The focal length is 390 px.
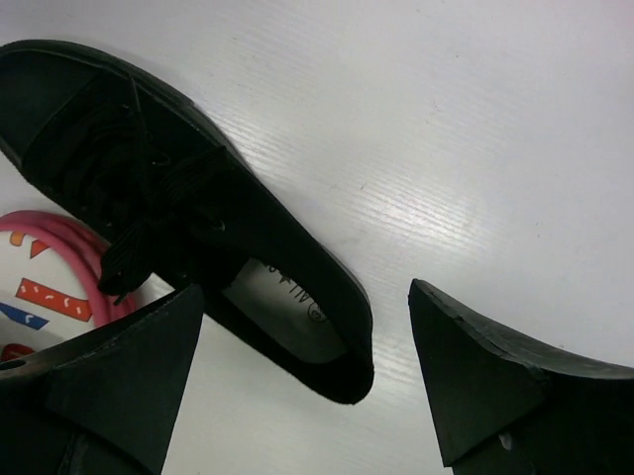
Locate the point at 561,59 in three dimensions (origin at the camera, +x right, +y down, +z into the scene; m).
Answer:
(0.149, -0.111, 0.238)

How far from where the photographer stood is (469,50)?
236 millimetres

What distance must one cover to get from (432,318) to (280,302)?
0.140 meters

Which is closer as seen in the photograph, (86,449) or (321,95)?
(86,449)

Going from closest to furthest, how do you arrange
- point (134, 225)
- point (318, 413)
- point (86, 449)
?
1. point (86, 449)
2. point (134, 225)
3. point (318, 413)

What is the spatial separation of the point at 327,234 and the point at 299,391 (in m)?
0.103

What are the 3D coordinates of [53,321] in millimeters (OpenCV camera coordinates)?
(-145, 44, 211)

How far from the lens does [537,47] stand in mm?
237

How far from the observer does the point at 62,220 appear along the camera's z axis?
224mm

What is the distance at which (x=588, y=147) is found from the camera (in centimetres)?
24.3

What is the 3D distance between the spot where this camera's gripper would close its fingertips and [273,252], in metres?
0.073

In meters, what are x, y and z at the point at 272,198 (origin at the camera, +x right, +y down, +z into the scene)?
(-0.027, -0.024, 0.227)

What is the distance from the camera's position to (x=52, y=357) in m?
0.079

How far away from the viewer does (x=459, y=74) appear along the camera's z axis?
9.35 inches

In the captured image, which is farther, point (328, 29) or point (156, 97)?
point (328, 29)

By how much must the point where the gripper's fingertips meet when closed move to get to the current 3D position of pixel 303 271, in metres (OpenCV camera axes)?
(-0.004, -0.001, 0.074)

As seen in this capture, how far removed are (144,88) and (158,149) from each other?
0.032 meters

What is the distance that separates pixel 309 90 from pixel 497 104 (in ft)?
0.381

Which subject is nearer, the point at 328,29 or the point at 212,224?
the point at 212,224

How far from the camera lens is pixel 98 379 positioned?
0.258ft

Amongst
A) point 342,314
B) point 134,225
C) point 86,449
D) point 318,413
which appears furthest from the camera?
point 318,413

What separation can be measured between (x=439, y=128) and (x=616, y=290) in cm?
15.7

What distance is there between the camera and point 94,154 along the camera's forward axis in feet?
0.658

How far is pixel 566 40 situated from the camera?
23.7 centimetres

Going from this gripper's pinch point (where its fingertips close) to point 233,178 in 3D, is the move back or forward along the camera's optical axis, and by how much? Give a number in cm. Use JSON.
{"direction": "forward", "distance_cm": 6.0}

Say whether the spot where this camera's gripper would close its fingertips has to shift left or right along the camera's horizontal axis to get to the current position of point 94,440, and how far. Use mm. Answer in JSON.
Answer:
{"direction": "left", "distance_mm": 40}

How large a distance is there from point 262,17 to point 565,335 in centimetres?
27.7
